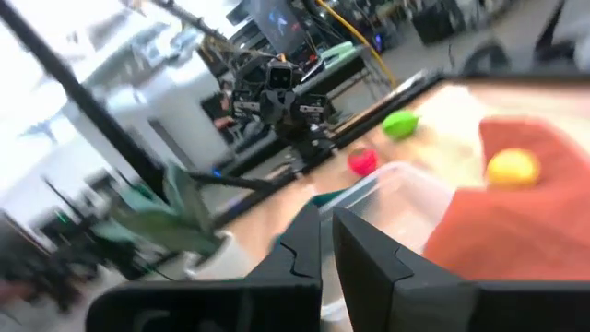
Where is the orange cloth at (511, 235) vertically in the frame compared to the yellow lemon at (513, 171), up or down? Down.
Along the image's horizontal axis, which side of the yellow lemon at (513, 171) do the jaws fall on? Left.
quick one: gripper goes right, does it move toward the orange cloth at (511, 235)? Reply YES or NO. YES.
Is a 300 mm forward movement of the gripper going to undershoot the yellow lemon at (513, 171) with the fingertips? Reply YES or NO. NO.
